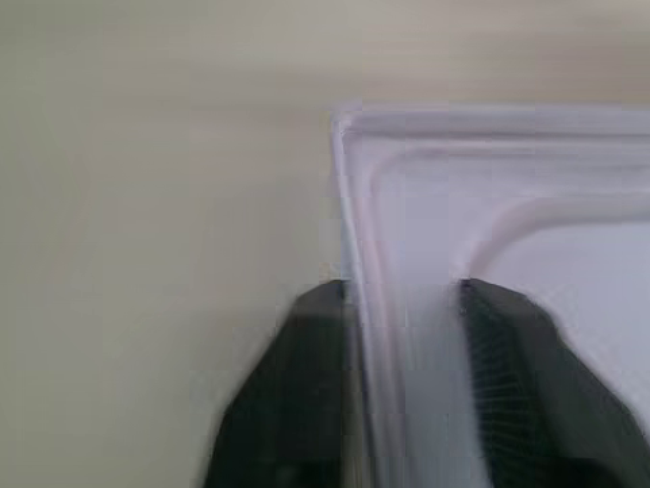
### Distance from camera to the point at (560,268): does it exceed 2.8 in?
yes

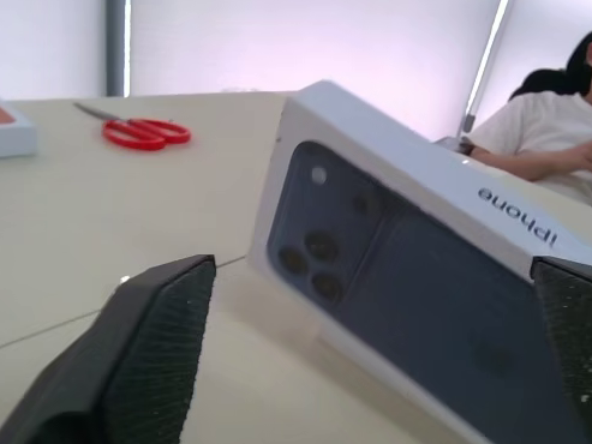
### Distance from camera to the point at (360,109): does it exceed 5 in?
yes

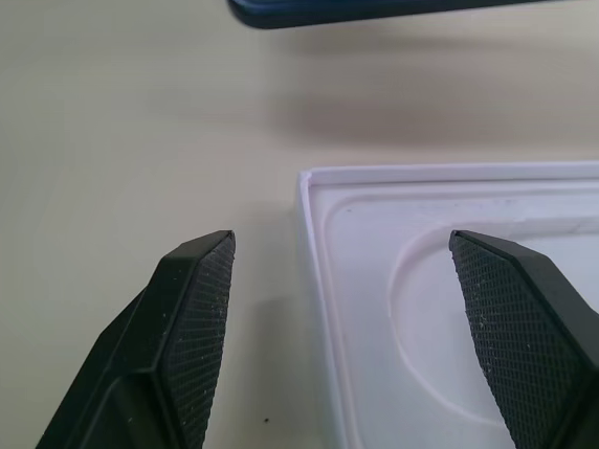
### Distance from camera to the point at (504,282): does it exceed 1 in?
yes

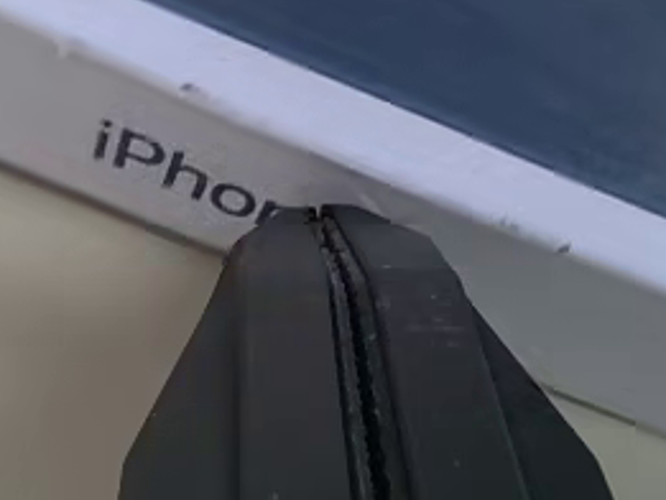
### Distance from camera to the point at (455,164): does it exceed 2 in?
yes

